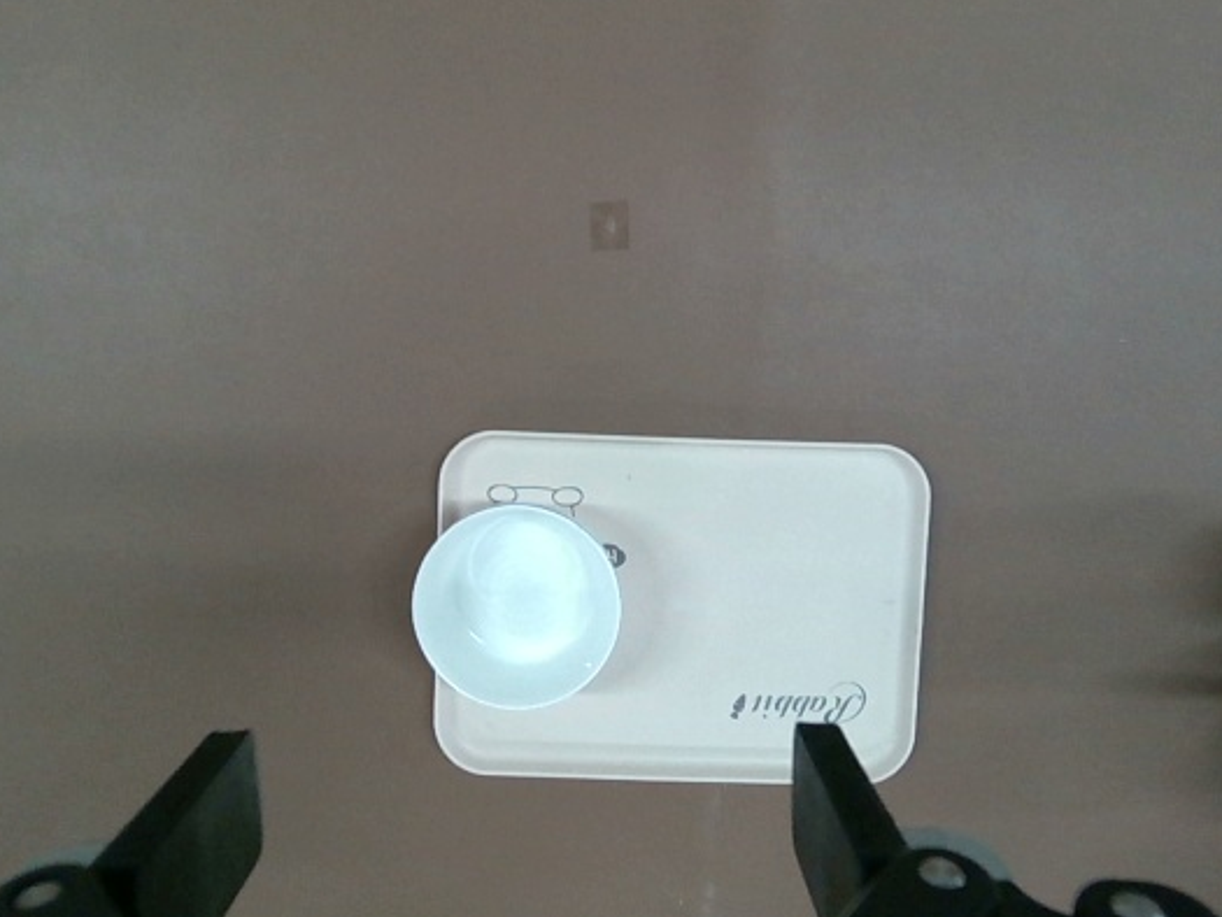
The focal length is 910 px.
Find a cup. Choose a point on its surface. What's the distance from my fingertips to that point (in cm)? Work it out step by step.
Where the fingertips would meet: pixel (530, 744), depth ≈ 16.4 cm
Cup: pixel (515, 585), depth ≈ 55.4 cm
Forward = object depth - fingertip depth = 55.4 - 16.4 = 39.0 cm
Right of the fingertips ≈ -3.3 cm
Down from the fingertips ≈ 4.9 cm
Distance = √(forward² + right² + down²) = √(39.0² + (-3.3)² + 4.9²) = 39.4 cm
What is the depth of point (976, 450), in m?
0.566
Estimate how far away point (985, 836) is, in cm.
58.3
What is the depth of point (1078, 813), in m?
0.582
